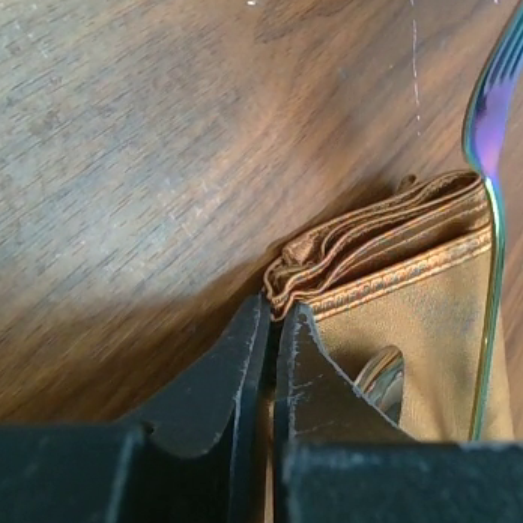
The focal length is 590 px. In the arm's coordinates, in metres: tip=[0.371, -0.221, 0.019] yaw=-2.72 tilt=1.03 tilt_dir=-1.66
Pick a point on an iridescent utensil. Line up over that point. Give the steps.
Iridescent utensil: pixel (486, 120)
Spot straight below the gripper: (260, 309)
Offset right in the image: about 0.040 m
Offset up in the image: about 0.049 m
Image right, in the arm's axes = (cos(yaw), sin(yaw)) = (cos(-2.72), sin(-2.72)) = (-0.912, -0.409)
Image up, in the arm's axes = (-sin(yaw), cos(yaw)) = (0.409, -0.912)
Move = offset right * image right + offset up * image up = 0.040 * (-0.912, -0.409) + 0.049 * (0.409, -0.912) = (-0.016, -0.061) m
Goal = tip + move = (0.371, -0.221) + (-0.016, -0.061) = (0.355, -0.282) m
Length of the move = sqrt((-0.016)^2 + (-0.061)^2) = 0.063 m
Lined up before the move (within 0.02 m)? 0.063 >= 0.02, so no
